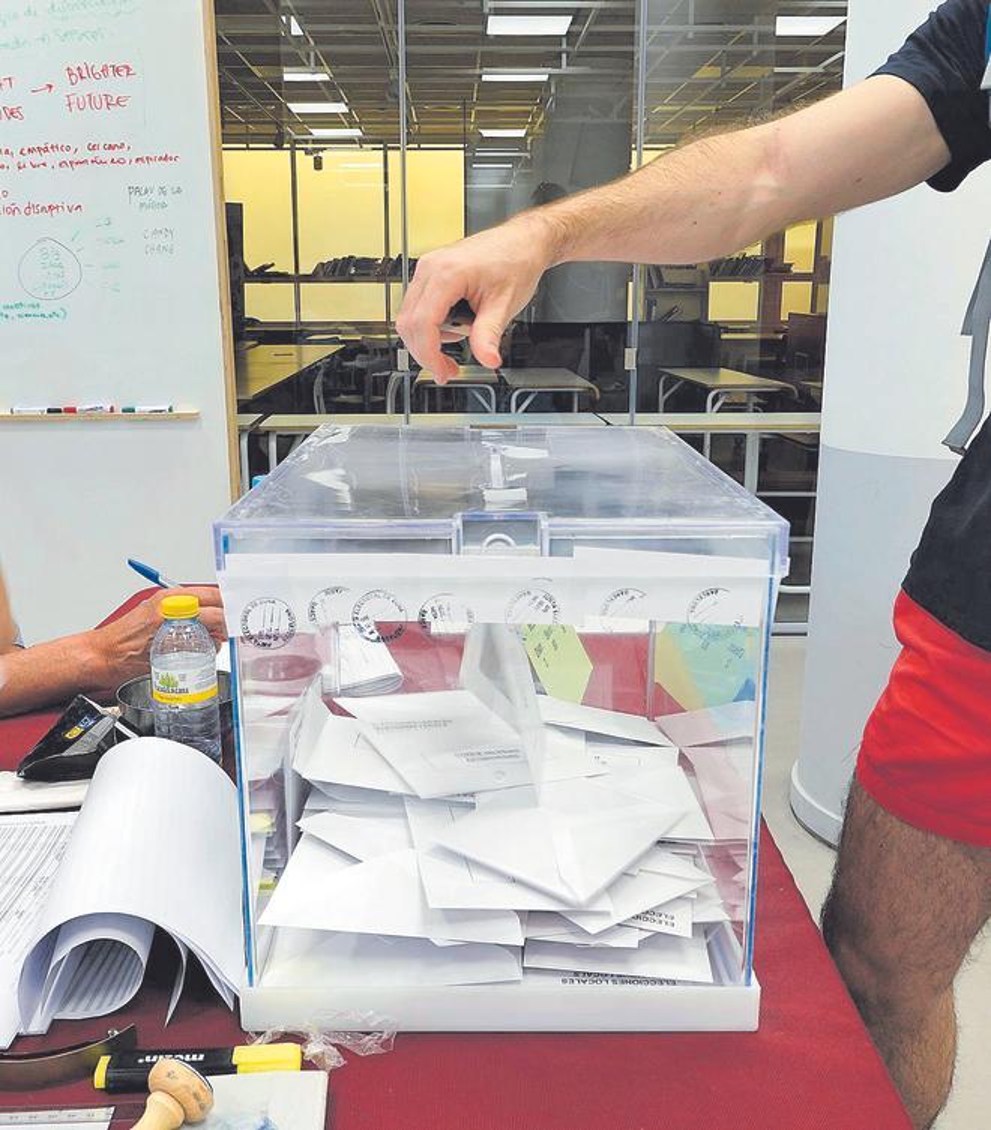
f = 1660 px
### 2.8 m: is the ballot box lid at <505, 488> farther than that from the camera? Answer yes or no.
no

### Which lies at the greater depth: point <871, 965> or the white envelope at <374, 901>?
point <871, 965>

